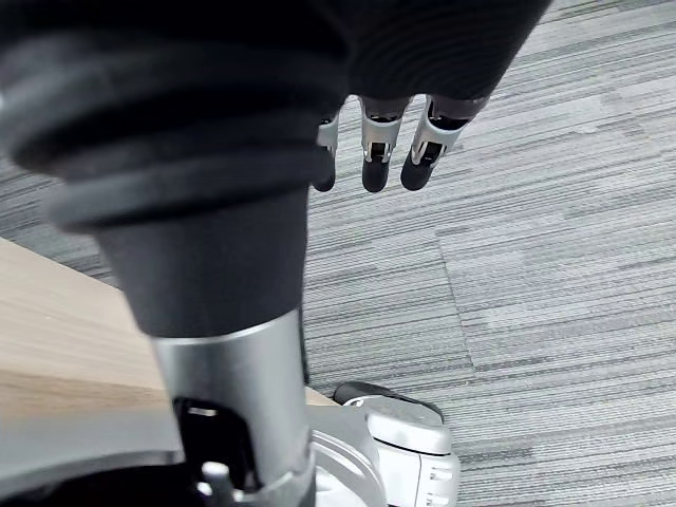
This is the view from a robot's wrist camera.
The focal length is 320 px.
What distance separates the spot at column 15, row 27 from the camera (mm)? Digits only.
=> 46
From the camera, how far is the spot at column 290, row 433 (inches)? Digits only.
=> 3
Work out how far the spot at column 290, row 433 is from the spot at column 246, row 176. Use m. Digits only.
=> 0.07
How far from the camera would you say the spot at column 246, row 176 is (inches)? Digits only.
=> 2
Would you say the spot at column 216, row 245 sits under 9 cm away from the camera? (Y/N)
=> Y
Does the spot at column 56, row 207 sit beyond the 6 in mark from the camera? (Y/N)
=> N
